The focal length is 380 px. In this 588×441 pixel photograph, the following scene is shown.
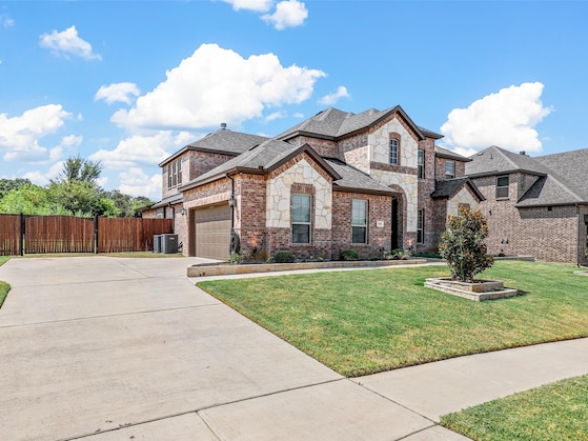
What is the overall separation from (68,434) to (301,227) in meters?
11.5

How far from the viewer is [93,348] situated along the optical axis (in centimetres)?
531

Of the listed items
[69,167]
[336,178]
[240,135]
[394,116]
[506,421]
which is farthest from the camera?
[69,167]

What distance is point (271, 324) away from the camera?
654 cm

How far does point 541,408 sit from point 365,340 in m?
2.46

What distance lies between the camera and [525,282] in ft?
37.9

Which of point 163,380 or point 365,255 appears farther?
point 365,255

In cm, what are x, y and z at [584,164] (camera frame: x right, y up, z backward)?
(1867, 359, -2466)

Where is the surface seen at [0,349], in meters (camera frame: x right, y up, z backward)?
(-3.96, -1.75, -5.17)

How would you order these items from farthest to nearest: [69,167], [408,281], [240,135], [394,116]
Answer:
1. [69,167]
2. [240,135]
3. [394,116]
4. [408,281]

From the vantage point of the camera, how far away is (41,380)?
4.31m

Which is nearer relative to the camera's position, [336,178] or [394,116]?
[336,178]

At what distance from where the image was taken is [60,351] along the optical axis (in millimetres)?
5200

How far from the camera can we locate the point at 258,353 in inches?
211

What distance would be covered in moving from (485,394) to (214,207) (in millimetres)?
13504

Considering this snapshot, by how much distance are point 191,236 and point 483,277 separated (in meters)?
12.9

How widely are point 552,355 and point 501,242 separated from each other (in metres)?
20.0

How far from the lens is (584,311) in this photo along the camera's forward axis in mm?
8983

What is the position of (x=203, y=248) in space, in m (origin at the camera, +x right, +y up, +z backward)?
(-4.17, -1.31, -17.72)

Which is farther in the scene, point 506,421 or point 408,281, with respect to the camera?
point 408,281

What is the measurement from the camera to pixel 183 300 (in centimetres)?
810

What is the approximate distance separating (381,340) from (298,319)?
1581 millimetres

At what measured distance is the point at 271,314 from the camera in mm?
7152
